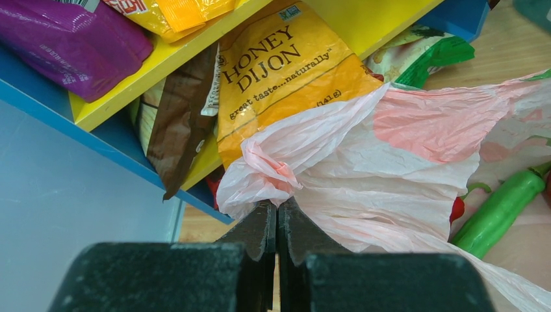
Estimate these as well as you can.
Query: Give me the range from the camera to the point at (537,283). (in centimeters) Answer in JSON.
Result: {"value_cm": 29.4}
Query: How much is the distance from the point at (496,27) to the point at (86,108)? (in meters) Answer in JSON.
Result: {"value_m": 0.583}
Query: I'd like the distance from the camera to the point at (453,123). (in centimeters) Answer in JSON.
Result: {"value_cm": 13.5}
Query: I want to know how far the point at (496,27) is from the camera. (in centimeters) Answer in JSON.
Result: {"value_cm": 45.3}
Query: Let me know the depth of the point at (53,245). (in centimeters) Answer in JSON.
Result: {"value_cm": 32.7}
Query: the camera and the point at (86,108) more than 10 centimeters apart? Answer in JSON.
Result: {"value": true}
